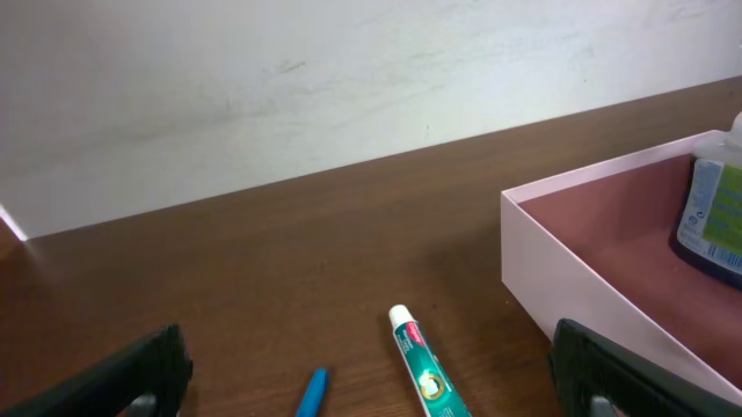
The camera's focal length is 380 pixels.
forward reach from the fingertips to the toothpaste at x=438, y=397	0.09m
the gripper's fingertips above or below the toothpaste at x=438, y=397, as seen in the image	above
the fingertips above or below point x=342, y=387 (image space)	above
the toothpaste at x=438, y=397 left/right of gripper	right
